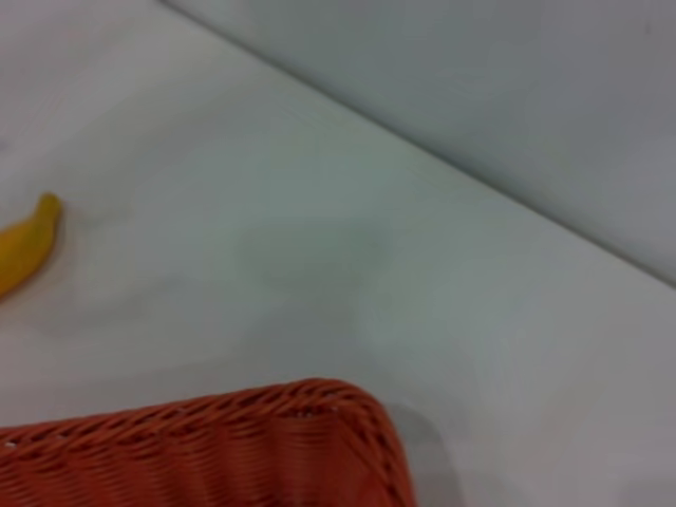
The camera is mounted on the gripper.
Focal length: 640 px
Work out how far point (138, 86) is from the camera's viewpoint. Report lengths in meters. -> ~0.631 metres.
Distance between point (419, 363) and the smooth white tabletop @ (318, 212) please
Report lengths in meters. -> ~0.157 metres.
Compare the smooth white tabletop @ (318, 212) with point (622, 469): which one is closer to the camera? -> Point (622, 469).
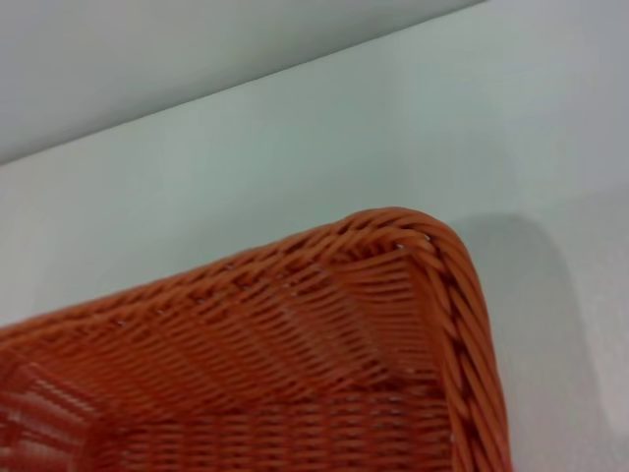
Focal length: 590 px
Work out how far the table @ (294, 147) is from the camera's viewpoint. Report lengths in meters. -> ~0.437 metres.
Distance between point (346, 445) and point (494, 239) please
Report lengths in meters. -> ~0.140 metres.
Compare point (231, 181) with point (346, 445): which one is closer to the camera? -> Point (346, 445).
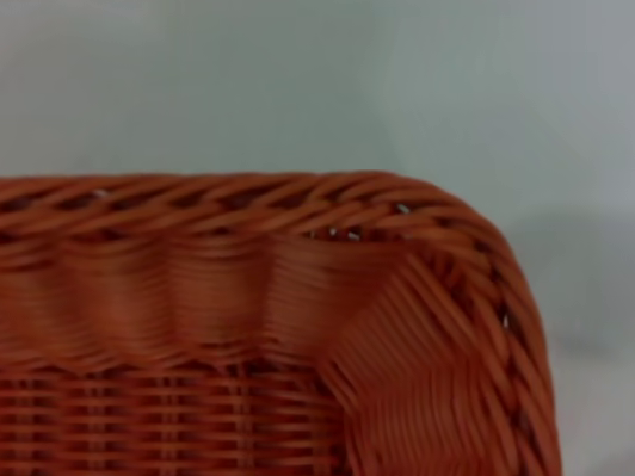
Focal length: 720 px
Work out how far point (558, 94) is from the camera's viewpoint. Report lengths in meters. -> ~0.310 metres.
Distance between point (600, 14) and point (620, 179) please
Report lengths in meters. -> ~0.076 metres.
